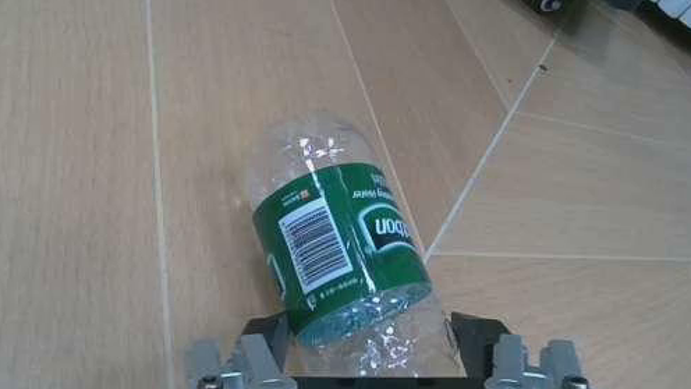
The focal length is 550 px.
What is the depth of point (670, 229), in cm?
45.2
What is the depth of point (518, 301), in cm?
31.8
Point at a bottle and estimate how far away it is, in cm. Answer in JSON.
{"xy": [360, 301], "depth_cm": 18.7}
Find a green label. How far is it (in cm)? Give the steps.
Position in the image: (332, 229)
Opposite edges: (269, 265), (400, 216)
Apparent size = √((400 - 269)² + (265 - 216)²) = 140 px
Physical size ≈ 5.4 cm
Distance from the camera = focal length · physical size / apparent size = 550 · 5.4 / 140 = 21.2 cm
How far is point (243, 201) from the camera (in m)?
0.275
